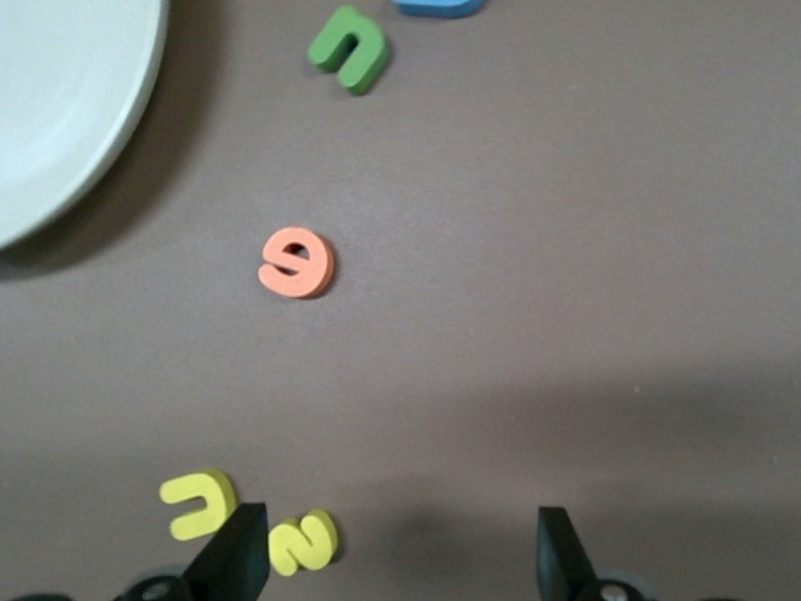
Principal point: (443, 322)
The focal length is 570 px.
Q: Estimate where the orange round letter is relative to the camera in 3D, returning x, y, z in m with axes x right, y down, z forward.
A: [-0.053, -0.022, 0.206]
